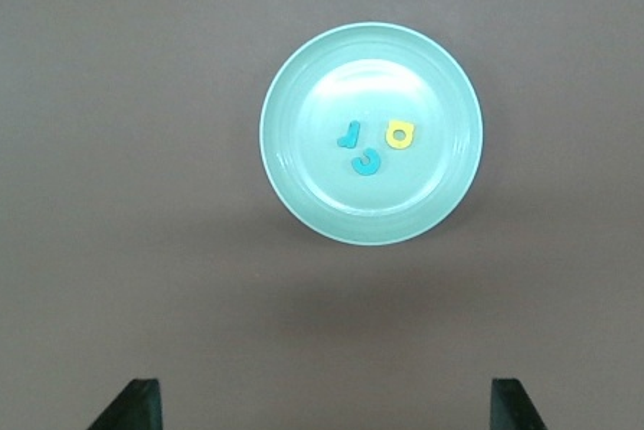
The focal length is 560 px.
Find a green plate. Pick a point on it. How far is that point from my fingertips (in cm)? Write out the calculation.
Where the fingertips would meet: at (328, 390), depth ≈ 16.4 cm
Green plate: at (369, 123), depth ≈ 51.4 cm
Forward = object depth - fingertip depth = 51.4 - 16.4 = 35.0 cm
Right of the fingertips ≈ 1.6 cm
Down from the fingertips ≈ -11.4 cm
Straight-line distance = sqrt(forward^2 + right^2 + down^2) = sqrt(35.0^2 + 1.6^2 + (-11.4)^2) = 36.8 cm
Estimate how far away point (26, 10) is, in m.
0.509
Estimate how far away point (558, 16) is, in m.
0.505
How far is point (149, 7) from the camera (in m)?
0.508
